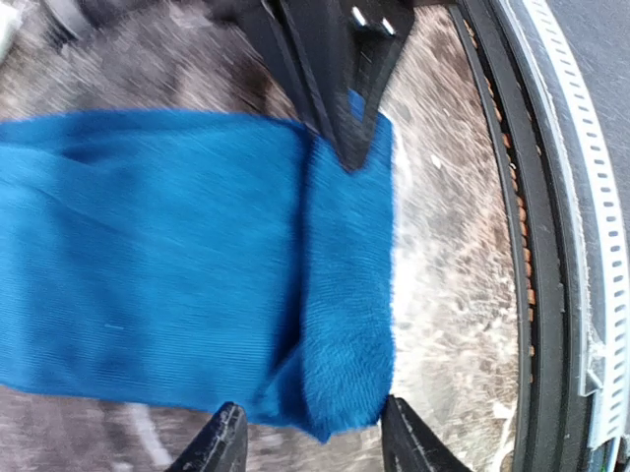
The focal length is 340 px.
Operator: Depth of point column 12, row 212 from the viewer? (in centimeters) Leave out the unit.
Robot: 12.4
Operator: How far from the camera would you say point column 251, row 369 is? (in centimeters) Leave out the unit.
Robot: 13.1
Operator: Would you say point column 476, row 33 lies more than 8 cm from where the camera is? Yes or no?
Robot: yes
Operator: Report the depth value at point column 453, row 68. (in centimeters) Leave out the unit.
Robot: 17.9
Operator: What's the straight distance from point column 415, row 396 over to point column 284, row 67? (in centimeters) Leave out the unit.
Robot: 15.9
